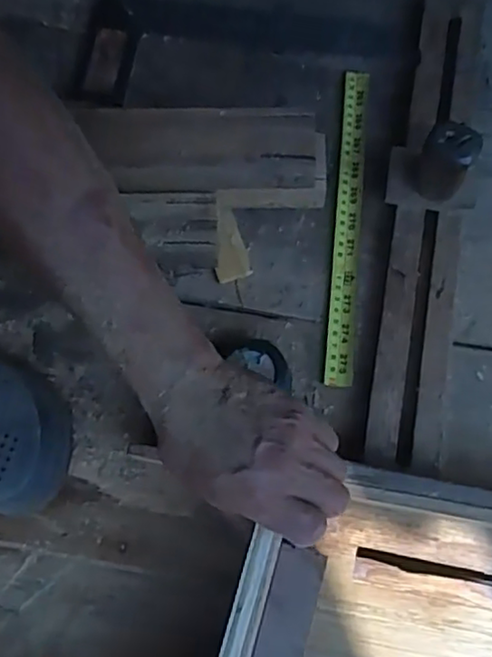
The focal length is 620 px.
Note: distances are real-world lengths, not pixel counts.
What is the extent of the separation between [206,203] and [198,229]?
0.077 feet

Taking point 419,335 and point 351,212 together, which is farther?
point 351,212

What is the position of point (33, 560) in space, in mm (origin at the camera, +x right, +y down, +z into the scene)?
(-159, 173, 473)

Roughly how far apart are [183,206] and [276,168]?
0.080m

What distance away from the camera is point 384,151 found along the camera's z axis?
1.840 ft

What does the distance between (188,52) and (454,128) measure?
29.0 cm

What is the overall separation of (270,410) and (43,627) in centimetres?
24.5

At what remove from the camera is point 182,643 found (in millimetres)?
441

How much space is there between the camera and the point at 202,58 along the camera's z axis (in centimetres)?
62.0

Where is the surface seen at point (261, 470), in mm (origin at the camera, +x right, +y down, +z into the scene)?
(9, 81, 355)

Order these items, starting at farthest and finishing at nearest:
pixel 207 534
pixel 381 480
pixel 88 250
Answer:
pixel 207 534 → pixel 381 480 → pixel 88 250

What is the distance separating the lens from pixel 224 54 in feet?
2.044

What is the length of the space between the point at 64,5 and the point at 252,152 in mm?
344

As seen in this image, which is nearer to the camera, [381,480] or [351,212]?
[381,480]

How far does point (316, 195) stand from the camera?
503 millimetres

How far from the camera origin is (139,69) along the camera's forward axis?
23.94 inches

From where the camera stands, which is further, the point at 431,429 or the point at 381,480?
the point at 431,429

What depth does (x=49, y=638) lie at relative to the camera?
452 mm

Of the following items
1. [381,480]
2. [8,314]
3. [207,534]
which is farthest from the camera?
[8,314]

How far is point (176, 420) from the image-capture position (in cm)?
37.1

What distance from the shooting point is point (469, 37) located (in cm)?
60.2

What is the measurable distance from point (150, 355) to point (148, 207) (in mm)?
169

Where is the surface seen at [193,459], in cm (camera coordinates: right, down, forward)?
(-3.1, 7.8, 37.1)
